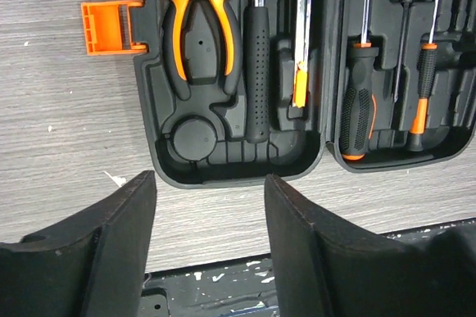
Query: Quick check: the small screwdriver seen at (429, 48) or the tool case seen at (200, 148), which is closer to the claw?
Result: The tool case.
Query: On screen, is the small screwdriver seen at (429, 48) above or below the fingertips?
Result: Above.
